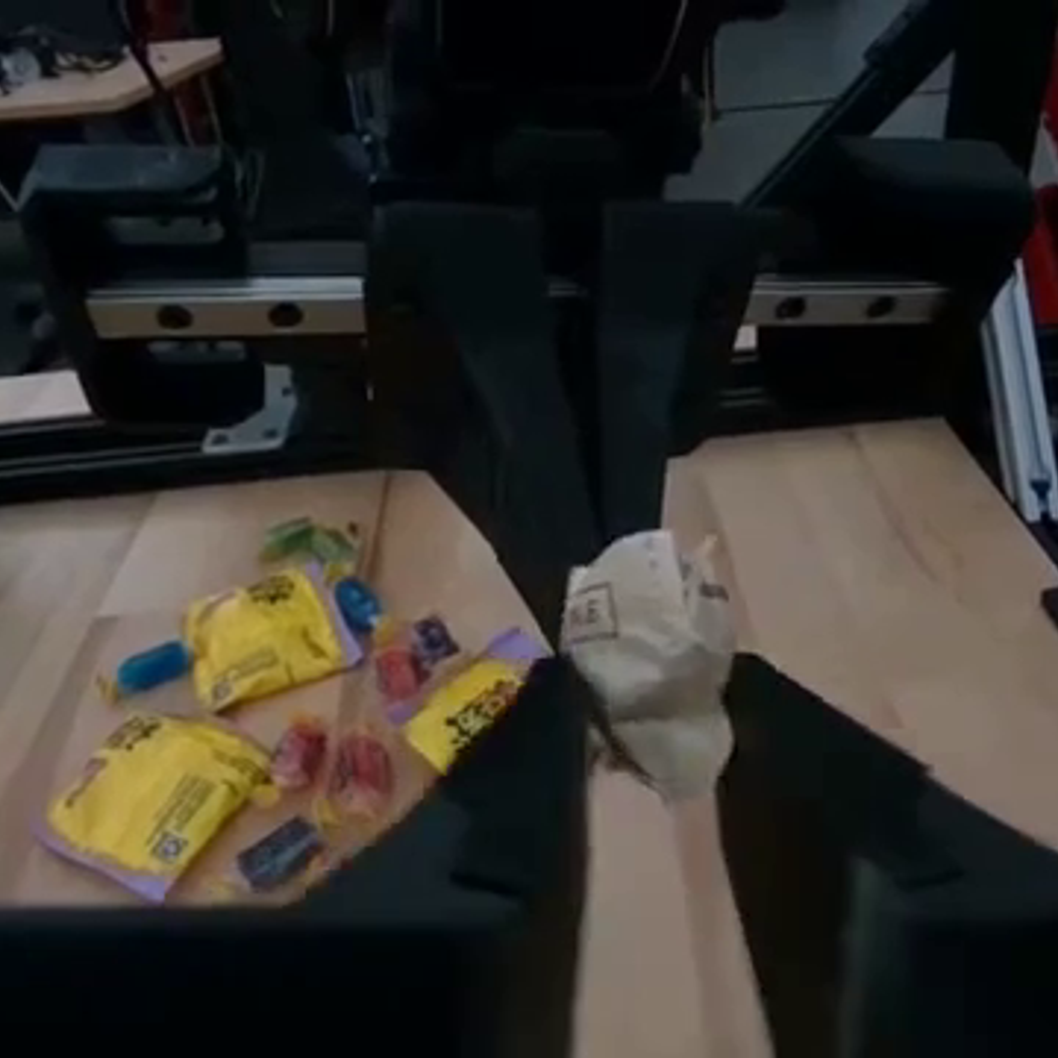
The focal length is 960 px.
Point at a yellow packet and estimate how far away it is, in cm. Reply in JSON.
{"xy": [171, 777], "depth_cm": 37.5}
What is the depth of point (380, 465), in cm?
56.6
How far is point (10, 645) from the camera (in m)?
0.472
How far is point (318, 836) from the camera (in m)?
0.356
